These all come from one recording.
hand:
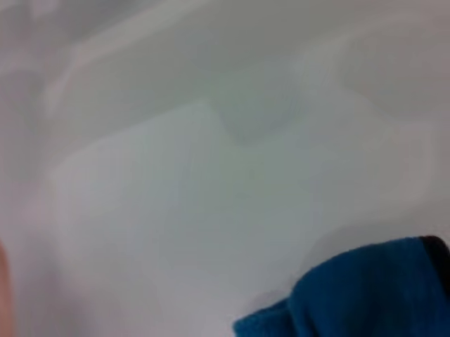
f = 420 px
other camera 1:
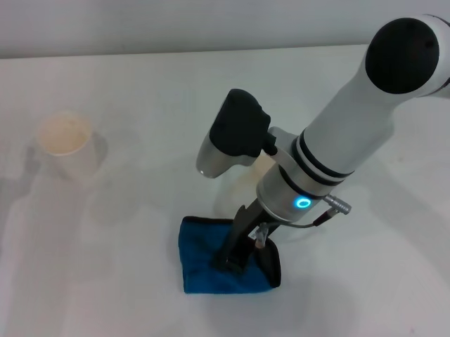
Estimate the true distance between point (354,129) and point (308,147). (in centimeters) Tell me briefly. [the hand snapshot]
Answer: Straight line: 2.6 cm.
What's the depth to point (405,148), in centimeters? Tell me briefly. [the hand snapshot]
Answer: It's about 21.9 cm away.
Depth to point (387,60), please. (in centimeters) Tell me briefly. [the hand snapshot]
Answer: About 23.9 cm from the camera.
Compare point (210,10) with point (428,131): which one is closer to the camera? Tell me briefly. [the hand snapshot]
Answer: Point (428,131) is closer to the camera.
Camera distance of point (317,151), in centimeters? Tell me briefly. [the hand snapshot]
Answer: Somewhere near 23.3 cm.
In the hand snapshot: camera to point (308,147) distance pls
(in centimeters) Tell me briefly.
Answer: The camera is 23.6 cm from point (308,147).
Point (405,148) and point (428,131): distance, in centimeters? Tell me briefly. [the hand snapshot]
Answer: approx 1.4 cm
